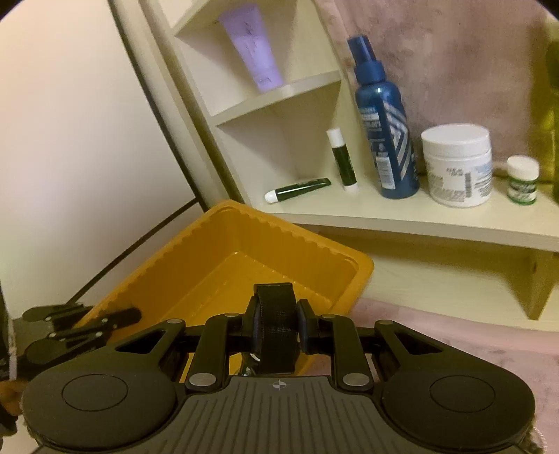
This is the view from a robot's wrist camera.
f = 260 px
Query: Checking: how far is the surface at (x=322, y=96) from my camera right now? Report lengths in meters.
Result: approximately 0.281 m
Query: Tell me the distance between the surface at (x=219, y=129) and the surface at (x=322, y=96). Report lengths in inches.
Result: approximately 5.2 in
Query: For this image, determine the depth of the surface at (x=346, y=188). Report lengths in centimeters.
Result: approximately 28.8 cm
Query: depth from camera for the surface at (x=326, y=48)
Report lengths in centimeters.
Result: approximately 23.4 cm
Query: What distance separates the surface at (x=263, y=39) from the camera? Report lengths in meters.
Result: approximately 0.223 m
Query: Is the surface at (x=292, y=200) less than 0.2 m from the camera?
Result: no
